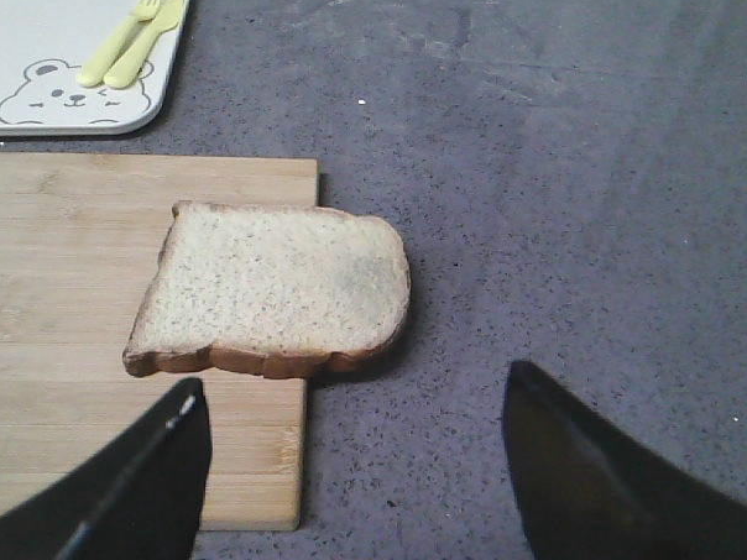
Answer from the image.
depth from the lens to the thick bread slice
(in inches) Roughly 12.5 in.
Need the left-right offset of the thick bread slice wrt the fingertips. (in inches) About 1.8 in left, I think.
